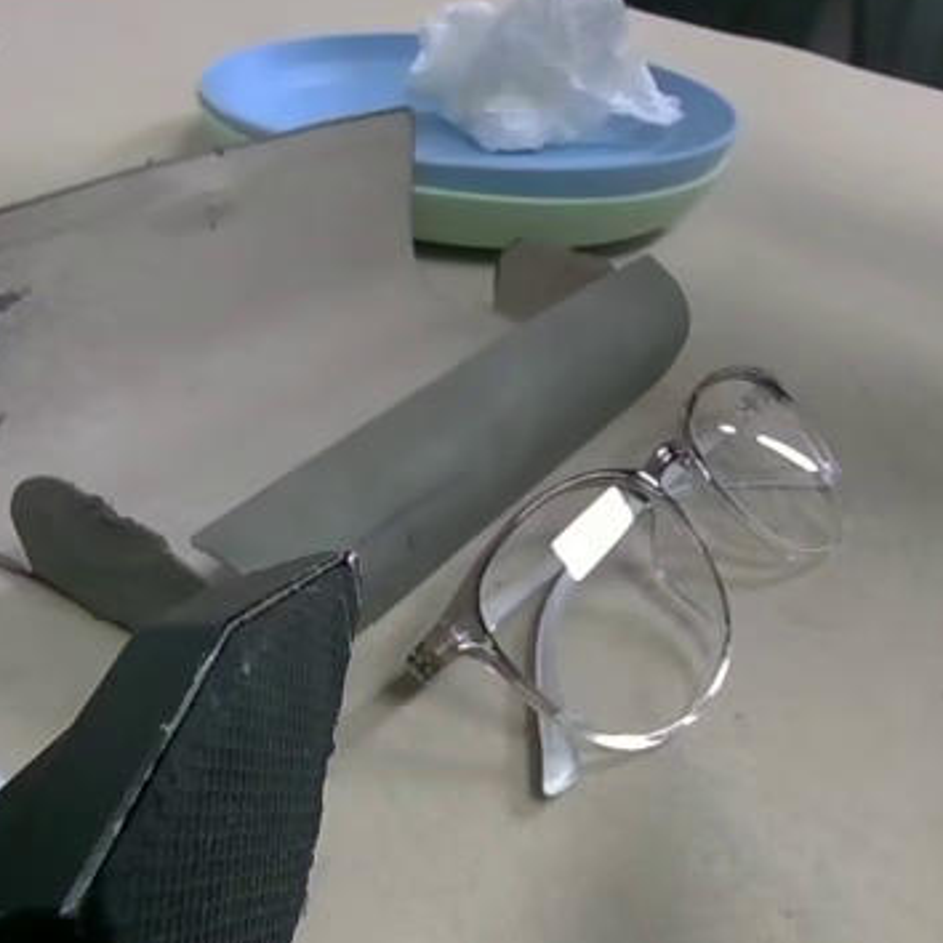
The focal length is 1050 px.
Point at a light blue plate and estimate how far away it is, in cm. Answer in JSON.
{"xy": [265, 91], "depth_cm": 37.9}
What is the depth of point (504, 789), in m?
0.160
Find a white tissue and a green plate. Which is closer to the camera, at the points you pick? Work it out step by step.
White tissue: at (531, 73), depth: about 36.3 cm
Green plate: at (459, 219), depth: about 31.0 cm
Comparison: 31.0 < 36.3
Closer to the camera: green plate
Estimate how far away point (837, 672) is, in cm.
19.5
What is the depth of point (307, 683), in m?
0.088
